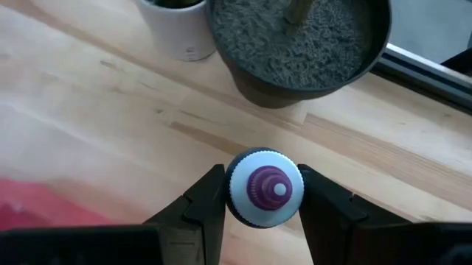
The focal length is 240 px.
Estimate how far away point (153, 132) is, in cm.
22.7
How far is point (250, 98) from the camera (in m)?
0.226
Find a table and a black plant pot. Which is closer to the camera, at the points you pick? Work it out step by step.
Table: pixel (89, 104), depth ≈ 22.7 cm
Black plant pot: pixel (295, 51), depth ≈ 16.0 cm
Comparison: 16.0 < 22.7
Closer: black plant pot
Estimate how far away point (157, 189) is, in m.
0.216
